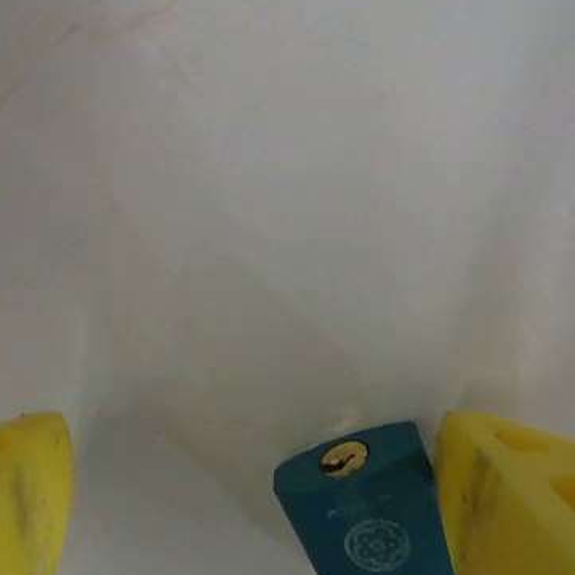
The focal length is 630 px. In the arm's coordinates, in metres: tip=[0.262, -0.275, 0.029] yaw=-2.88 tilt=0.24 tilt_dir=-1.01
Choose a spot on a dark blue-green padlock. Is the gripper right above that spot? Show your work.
Dark blue-green padlock: at (357, 494)
Spot straight below the gripper: (257, 410)
Offset right in the image ~ 0.015 m
Offset up in the image ~ -0.009 m
Image right, in the arm's axes = (cos(yaw), sin(yaw)) = (cos(-2.88), sin(-2.88)) = (-0.966, -0.259)
Image up, in the arm's axes = (-sin(yaw), cos(yaw)) = (0.259, -0.966)
Move = offset right * image right + offset up * image up = 0.015 * (-0.966, -0.259) + (-0.009) * (0.259, -0.966) = (-0.017, 0.005) m
Goal = tip + move = (0.262, -0.275) + (-0.017, 0.005) = (0.245, -0.270) m
Distance to move = sqrt((-0.017)**2 + 0.005**2) = 0.018 m
Lined up (within 0.02 m)? 0.018 < 0.02, so yes
